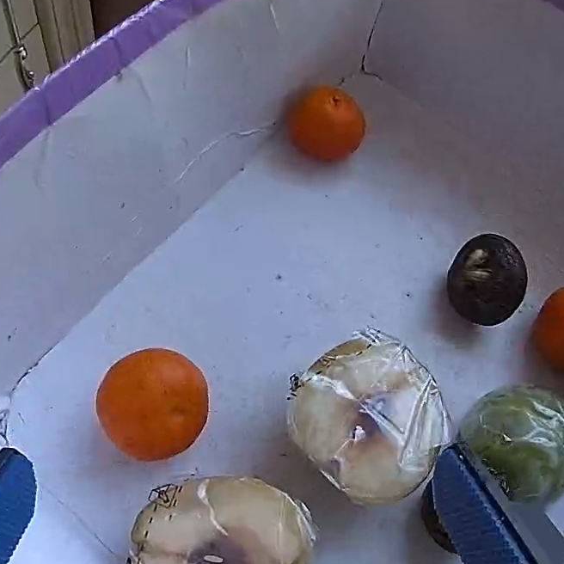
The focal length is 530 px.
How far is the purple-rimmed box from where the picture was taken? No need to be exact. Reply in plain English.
It's 8 inches away.
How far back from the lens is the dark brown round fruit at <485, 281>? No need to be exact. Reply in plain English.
Maybe 9 inches.
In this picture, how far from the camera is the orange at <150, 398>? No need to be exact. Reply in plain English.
7 inches or so.
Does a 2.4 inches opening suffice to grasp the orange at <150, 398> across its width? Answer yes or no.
yes
